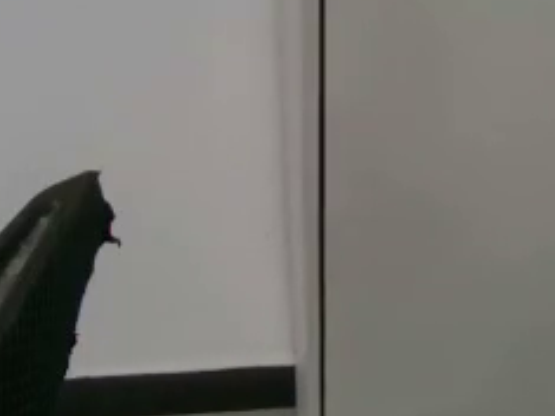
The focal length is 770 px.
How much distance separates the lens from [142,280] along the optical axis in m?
0.920

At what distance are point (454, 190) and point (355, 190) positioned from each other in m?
0.068

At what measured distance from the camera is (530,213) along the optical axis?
20.54 inches

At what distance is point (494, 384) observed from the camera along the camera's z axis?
626 millimetres

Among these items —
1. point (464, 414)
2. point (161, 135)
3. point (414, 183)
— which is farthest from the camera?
point (161, 135)

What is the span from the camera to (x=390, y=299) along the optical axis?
556 millimetres

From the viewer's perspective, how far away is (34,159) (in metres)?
0.822

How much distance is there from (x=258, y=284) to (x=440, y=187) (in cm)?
46.9

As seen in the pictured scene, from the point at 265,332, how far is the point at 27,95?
1.343 ft

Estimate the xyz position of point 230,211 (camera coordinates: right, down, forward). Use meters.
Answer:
(-0.054, 0.004, 0.876)

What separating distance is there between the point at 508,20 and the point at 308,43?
119mm

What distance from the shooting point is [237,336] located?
98.3 cm

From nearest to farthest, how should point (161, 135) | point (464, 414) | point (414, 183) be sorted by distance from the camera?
point (414, 183), point (464, 414), point (161, 135)

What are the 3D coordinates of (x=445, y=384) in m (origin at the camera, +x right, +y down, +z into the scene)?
(0.138, 0.146, 0.620)

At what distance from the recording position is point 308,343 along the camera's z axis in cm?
57.4

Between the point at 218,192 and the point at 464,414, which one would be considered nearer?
the point at 464,414

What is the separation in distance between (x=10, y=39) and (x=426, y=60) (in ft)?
1.530

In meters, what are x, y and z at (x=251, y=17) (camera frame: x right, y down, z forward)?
(-0.026, -0.186, 0.755)

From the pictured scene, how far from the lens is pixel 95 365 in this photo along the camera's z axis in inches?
38.97

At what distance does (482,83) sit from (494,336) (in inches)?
8.89

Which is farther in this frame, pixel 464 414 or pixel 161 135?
pixel 161 135

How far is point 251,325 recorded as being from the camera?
975 mm

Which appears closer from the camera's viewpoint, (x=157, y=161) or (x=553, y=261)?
(x=553, y=261)
